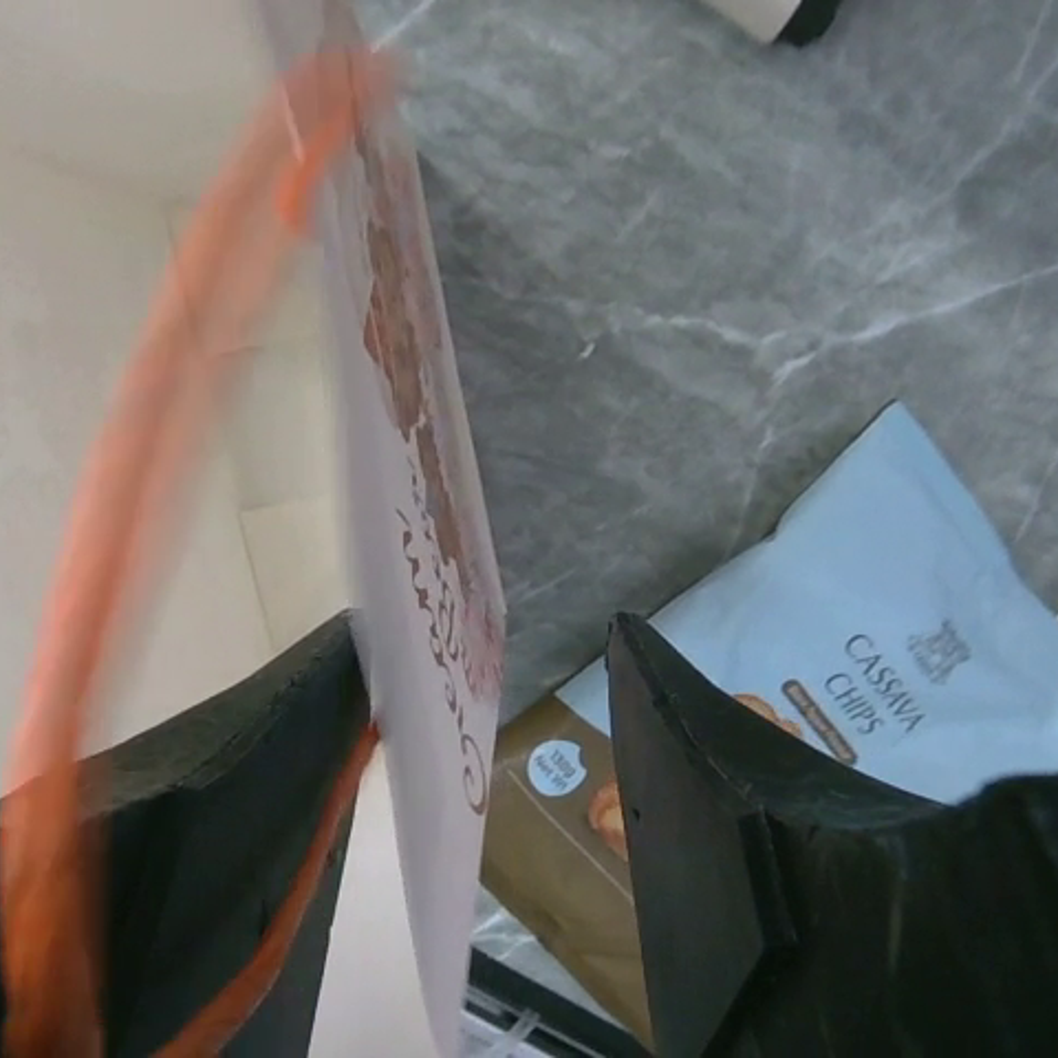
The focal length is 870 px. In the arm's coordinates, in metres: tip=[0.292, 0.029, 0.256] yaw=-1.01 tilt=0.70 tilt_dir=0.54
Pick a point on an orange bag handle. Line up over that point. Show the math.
Orange bag handle: at (42, 909)
Spot straight below the gripper: (500, 468)
Gap right in the image ~ -0.024 m
Gap up in the image ~ 0.012 m (measured parallel to the ground, though from here the point appears below the landing spot)
Image right, in the arm's axes = (cos(yaw), sin(yaw)) = (cos(-1.01), sin(-1.01)) = (0.532, -0.847)
Image up, in the arm's axes = (-sin(yaw), cos(yaw)) = (0.847, 0.532)
Move = gap right * image right + gap up * image up = -0.024 * (0.532, -0.847) + 0.012 * (0.847, 0.532) = (-0.003, 0.027) m
Target = tip + move = (0.292, 0.029) + (-0.003, 0.027) = (0.289, 0.056) m
Length of the move = sqrt((-0.003)**2 + 0.027**2) = 0.027 m
Lined up to begin with (within 0.02 m)? 0.027 >= 0.02, so no
